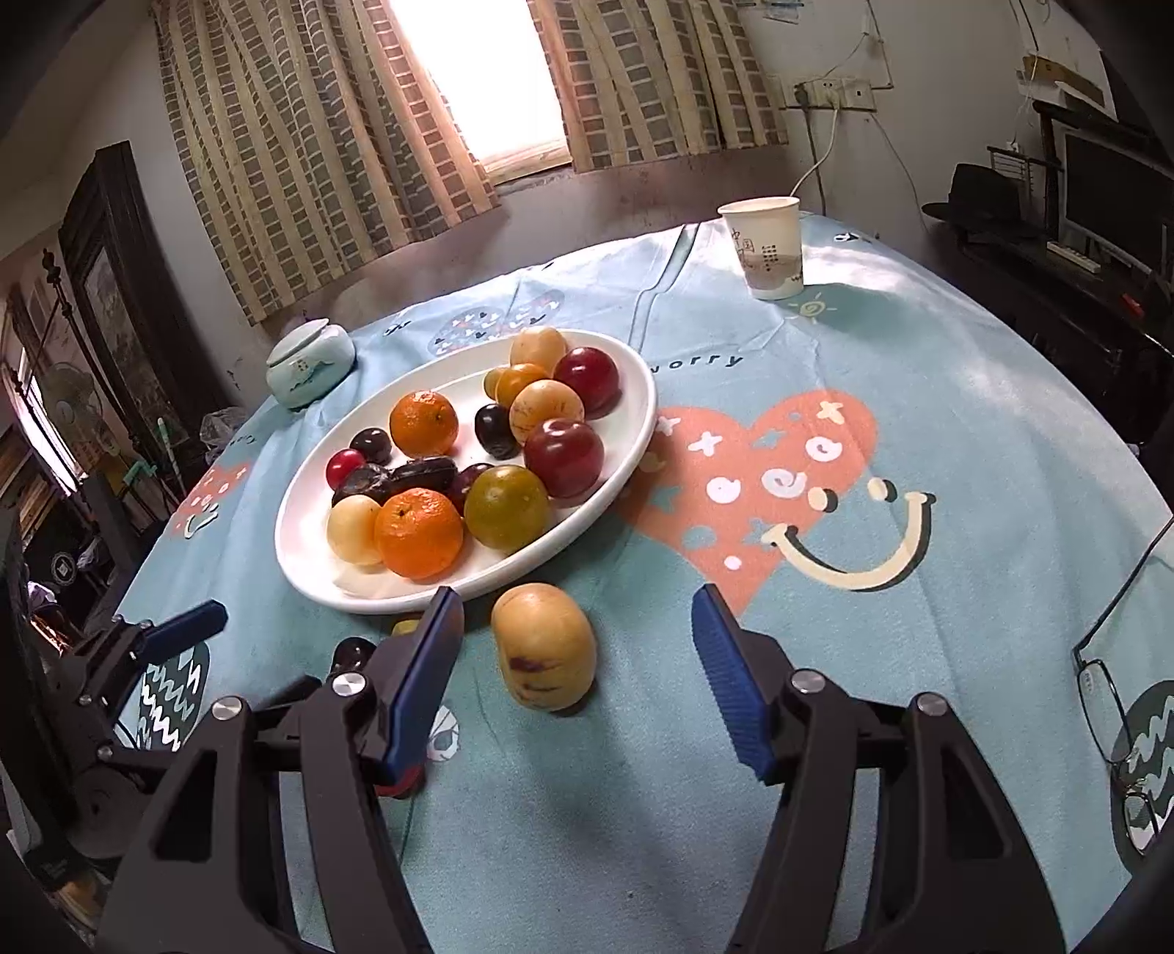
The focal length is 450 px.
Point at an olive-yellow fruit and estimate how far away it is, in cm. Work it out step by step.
Position in the image: (540, 627)
Opposite edges: (497, 656), (594, 636)
Apparent size = √((594 − 497)² + (656 − 636)²) = 99 px
Physical size ≈ 3.3 cm
Distance = focal length × physical size / apparent size = 450 × 3.3 / 99 = 15.0 cm
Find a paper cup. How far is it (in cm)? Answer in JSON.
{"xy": [764, 227], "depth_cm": 29.9}
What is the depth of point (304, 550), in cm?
23.5
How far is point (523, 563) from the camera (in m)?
0.17
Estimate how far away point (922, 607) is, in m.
0.13
